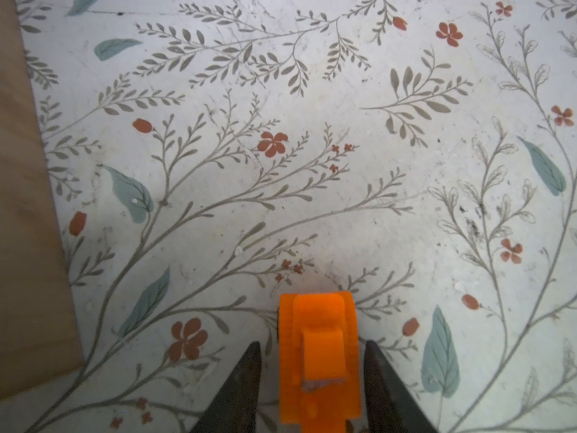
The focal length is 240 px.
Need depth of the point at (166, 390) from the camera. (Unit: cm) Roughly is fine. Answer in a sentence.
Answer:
The estimated depth of the point at (166, 390) from the camera is 10 centimetres.
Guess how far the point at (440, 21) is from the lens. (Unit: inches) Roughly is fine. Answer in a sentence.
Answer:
Seen from the camera, the point at (440, 21) lies at a depth of 6 inches.
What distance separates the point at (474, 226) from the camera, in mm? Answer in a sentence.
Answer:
The point at (474, 226) is at a depth of 112 millimetres.
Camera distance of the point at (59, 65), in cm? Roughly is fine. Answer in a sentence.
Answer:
The point at (59, 65) has a depth from the camera of 14 centimetres.
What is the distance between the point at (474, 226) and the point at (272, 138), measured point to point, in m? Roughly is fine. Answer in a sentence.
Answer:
As the crow flies, the point at (474, 226) to the point at (272, 138) is 0.11 metres.
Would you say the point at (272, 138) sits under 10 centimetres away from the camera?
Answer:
nope
